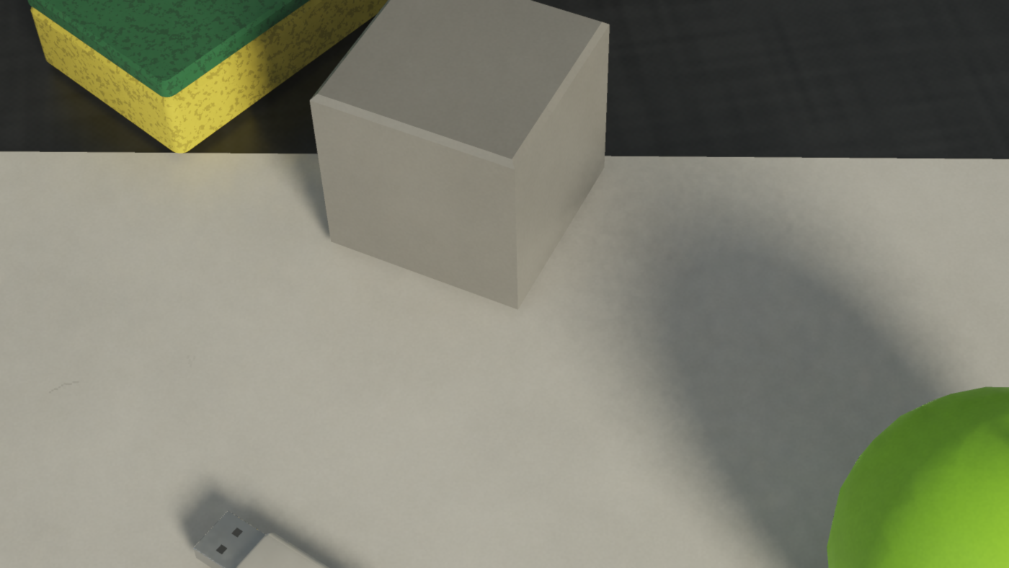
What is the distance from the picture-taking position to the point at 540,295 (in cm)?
43.2

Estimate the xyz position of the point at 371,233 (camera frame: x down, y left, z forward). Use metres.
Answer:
(-0.013, 0.034, 0.432)

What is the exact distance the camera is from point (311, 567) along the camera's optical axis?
14.75 inches

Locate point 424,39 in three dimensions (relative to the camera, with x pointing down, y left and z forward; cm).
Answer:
(-5.9, 1.9, 41.5)

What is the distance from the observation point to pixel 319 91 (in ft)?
1.325

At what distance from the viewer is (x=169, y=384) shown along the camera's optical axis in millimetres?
417

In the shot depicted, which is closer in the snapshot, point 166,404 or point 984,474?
point 984,474

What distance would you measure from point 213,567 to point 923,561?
0.512ft

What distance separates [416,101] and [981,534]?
165 mm

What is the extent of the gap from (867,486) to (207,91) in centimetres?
21.4

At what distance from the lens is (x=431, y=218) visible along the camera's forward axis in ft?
1.366

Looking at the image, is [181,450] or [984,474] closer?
[984,474]

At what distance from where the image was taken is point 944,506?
320 mm

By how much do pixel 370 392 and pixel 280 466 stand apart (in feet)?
0.095

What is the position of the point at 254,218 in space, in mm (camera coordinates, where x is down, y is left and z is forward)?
(-17, 66, 451)

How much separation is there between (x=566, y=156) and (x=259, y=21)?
0.097 m

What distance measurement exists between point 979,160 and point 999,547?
17.1 centimetres

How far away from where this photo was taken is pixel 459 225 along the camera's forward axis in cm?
41.3

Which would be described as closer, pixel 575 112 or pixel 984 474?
pixel 984 474

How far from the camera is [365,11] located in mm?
494

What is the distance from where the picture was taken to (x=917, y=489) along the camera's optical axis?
0.325 m
